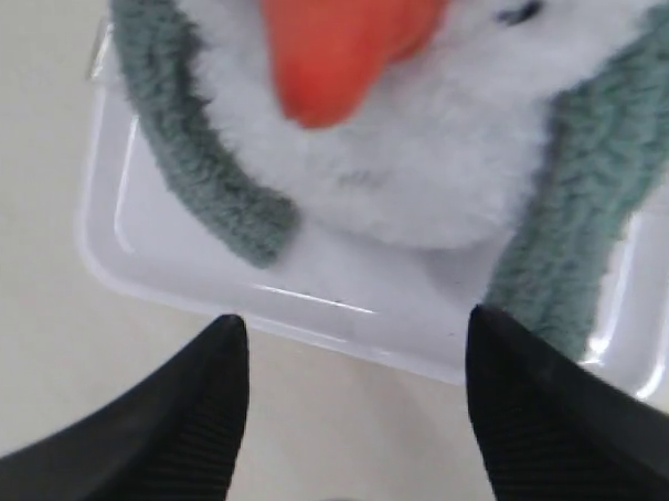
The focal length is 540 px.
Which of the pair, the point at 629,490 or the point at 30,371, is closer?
the point at 629,490

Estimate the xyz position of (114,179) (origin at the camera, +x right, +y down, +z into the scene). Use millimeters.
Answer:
(-107, -35, 264)

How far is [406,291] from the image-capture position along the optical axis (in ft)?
0.794

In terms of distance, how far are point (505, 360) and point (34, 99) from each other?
26.7 cm

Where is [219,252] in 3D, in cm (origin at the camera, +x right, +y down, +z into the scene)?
(-5.4, 0.1, 25.7)

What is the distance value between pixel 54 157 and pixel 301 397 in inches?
6.62

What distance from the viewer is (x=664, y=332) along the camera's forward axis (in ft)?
0.735

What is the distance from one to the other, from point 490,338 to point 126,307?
210 millimetres

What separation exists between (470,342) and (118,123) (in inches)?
8.48

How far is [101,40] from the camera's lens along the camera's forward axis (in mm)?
263

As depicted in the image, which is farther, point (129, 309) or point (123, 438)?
point (129, 309)

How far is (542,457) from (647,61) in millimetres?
80

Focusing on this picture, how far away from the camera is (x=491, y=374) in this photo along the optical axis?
3.99 inches

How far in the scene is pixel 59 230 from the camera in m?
0.270

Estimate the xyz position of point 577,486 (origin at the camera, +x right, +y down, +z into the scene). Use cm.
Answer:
(3.0, 2.9, 6.8)

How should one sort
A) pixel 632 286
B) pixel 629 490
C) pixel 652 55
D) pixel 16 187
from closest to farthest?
pixel 629 490 < pixel 652 55 < pixel 632 286 < pixel 16 187

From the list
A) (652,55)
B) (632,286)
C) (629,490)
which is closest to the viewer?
(629,490)

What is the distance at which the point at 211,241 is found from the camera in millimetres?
257

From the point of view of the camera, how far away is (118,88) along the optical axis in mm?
262

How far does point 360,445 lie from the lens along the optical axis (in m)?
0.249

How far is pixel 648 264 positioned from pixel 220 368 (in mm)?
195

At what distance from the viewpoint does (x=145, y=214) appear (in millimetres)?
263

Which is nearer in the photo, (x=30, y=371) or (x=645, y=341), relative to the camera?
(x=645, y=341)
